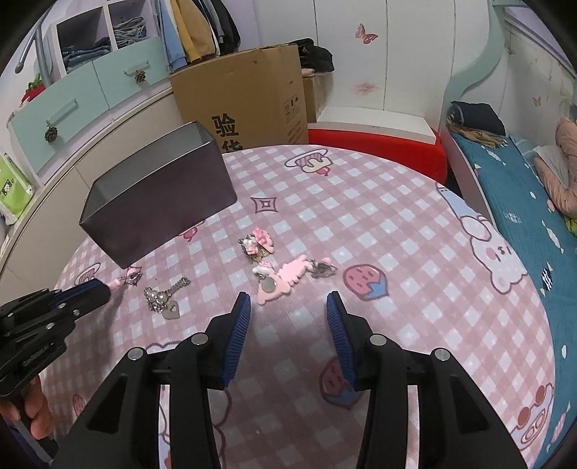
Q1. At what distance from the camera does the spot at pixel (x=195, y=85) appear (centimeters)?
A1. Roughly 62.1 centimeters.

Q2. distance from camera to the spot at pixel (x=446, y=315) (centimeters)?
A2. Roughly 11.6 centimeters.

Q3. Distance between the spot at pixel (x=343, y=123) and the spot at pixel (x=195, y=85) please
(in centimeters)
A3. Roughly 73.5 centimeters.

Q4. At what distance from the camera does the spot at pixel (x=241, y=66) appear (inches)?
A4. Roughly 21.2 inches.

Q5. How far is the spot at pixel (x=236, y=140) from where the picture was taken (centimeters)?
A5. Roughly 80.3 centimeters.

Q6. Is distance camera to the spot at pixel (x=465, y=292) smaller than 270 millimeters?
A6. Yep.

